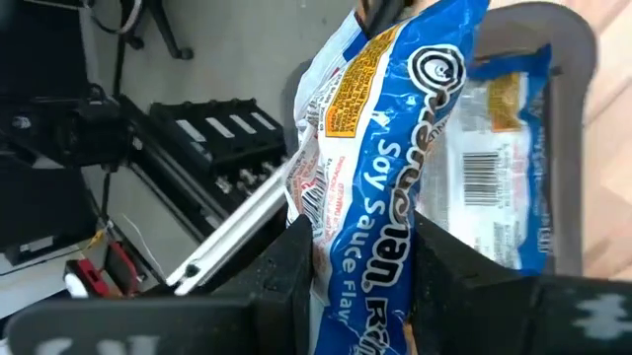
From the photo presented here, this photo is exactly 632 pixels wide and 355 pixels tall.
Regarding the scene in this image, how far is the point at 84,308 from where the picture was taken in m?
0.035

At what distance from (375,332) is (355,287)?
1.4cm

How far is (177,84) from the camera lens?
1.552 meters

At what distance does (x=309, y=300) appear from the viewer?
84mm

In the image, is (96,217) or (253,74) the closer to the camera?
(253,74)

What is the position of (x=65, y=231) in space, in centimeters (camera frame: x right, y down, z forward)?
(-188.9, 39.8, 237.5)

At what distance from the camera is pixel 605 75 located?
0.164 m

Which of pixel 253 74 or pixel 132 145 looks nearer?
pixel 132 145

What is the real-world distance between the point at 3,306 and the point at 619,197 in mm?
3123

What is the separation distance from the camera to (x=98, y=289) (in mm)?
1990

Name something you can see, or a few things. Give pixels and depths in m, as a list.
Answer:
- grey bin (579, 117): 0.160 m
- blue packet (396, 177): 0.075 m

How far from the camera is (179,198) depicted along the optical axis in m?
0.366

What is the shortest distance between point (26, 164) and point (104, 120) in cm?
8.5

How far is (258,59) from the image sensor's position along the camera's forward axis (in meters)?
1.241

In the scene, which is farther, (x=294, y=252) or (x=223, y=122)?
(x=223, y=122)

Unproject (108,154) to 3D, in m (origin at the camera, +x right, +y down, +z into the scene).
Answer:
(-0.247, -0.029, 0.374)

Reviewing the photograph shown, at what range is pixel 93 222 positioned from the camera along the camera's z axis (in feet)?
8.334

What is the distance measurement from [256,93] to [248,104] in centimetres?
83.5
